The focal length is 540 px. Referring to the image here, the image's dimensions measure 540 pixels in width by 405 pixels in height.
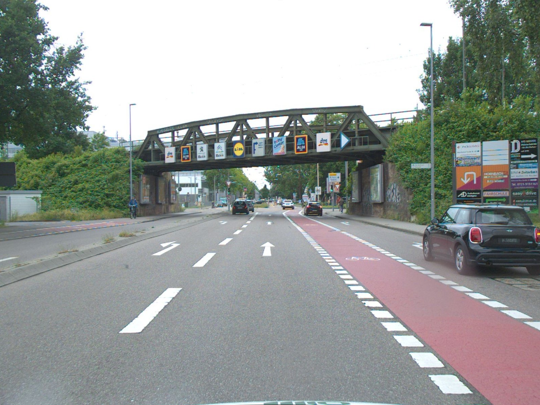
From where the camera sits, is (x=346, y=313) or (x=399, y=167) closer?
(x=346, y=313)

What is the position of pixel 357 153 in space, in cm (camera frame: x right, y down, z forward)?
(743, -395, 4628)

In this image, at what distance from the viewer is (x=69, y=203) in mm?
50921

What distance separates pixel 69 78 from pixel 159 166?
2548cm

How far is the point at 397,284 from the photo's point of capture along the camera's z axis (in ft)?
32.2

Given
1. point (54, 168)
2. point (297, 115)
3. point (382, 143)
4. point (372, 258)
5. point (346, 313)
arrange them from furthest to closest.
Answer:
1. point (54, 168)
2. point (297, 115)
3. point (382, 143)
4. point (372, 258)
5. point (346, 313)

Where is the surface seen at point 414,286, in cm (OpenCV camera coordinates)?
(257, 141, 964)

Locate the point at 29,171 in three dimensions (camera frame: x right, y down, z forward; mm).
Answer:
(-27558, -3339, 62744)

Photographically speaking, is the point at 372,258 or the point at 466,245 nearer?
the point at 466,245

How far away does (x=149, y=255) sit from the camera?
14.6 m

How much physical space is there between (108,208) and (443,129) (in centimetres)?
3012

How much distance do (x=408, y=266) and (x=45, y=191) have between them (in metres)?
50.3

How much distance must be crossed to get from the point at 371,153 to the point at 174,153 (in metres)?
19.6

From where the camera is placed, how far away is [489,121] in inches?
1375

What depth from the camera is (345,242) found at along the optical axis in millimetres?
19040

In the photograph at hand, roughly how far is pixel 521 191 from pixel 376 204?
18731mm

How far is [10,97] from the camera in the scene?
29114 mm

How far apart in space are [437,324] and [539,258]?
4753 mm

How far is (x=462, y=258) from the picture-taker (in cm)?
1107

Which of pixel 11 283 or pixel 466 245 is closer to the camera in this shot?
pixel 11 283

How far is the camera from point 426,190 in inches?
1306

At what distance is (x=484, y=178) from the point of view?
26677 millimetres

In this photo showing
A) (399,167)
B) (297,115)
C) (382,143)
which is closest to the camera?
(399,167)
